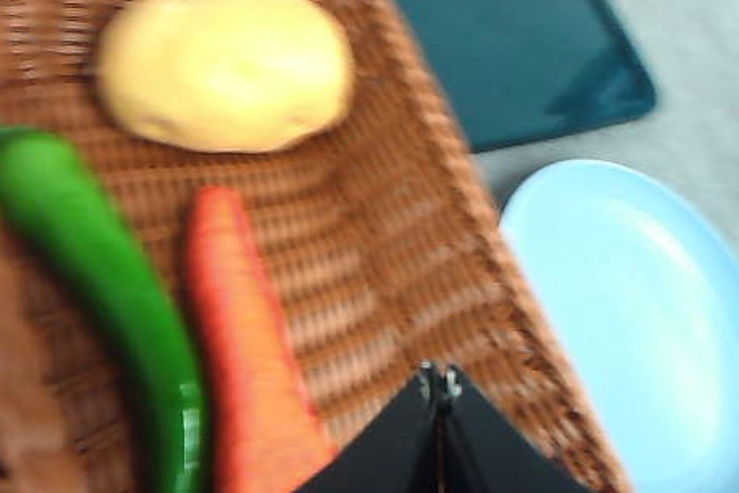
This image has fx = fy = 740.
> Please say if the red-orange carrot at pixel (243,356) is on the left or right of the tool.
left
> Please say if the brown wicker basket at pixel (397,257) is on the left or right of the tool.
left
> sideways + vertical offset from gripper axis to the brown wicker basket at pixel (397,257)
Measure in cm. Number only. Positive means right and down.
-2, 5
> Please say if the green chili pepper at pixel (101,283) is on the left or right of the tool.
left
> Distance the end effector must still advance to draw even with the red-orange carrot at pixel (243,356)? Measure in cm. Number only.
11
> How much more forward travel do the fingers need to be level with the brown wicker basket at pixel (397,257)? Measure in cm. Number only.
19
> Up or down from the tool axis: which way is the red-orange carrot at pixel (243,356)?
down
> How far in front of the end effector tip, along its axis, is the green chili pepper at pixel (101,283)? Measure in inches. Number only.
4
